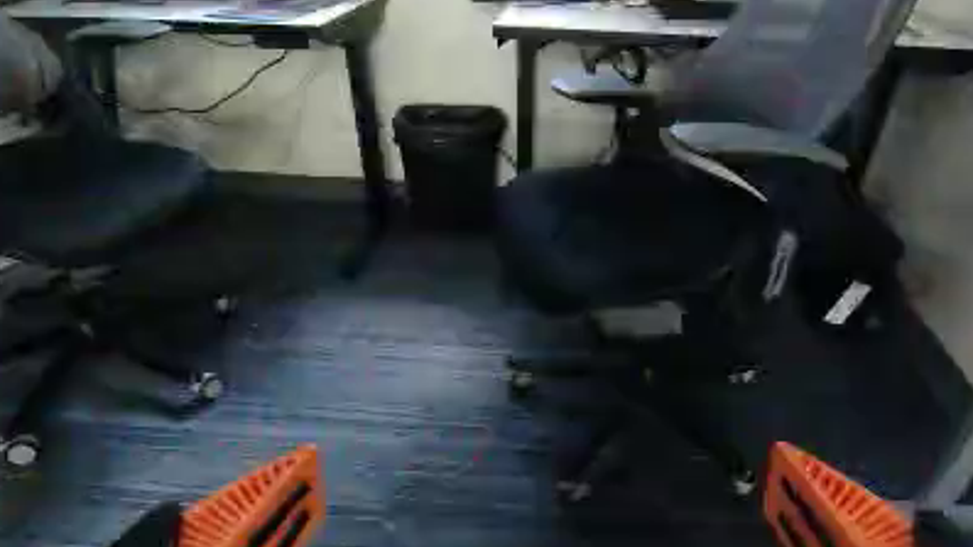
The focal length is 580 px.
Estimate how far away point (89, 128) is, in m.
1.342
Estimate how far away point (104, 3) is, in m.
1.664
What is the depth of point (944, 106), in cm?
161.8
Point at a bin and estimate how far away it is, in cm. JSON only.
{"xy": [452, 163], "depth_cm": 197.7}
